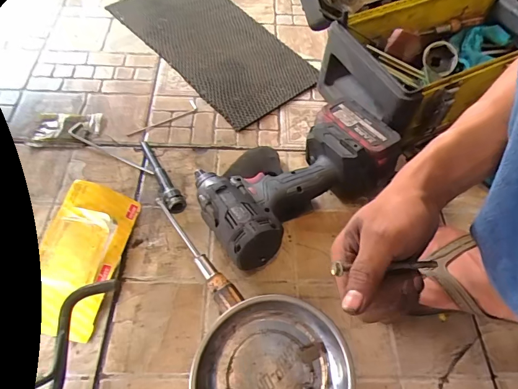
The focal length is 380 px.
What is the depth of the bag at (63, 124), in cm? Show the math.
Opposite edges: (33, 131), (101, 127)
True size across the view ≈ 10.1 cm
Size in the image = √((101 - 33)² + (131 - 127)²) = 68 px
Distance from the camera = focal length × true size / size in the image = 380 × 10.1 / 68 = 56.4 cm
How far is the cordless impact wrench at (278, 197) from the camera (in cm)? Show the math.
Opposite edges: (219, 243), (395, 130)
True size across the view ≈ 26.4 cm
Size in the image = √((395 - 219)² + (243 - 130)²) = 209 px
Distance from the camera = focal length × true size / size in the image = 380 × 26.4 / 209 = 48.0 cm
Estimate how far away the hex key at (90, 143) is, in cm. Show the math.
Opposite edges: (75, 123), (152, 175)
True size across the view ≈ 13.2 cm
Size in the image = √((152 - 75)² + (175 - 123)²) = 93 px
Distance from the camera = focal length × true size / size in the image = 380 × 13.2 / 93 = 53.9 cm
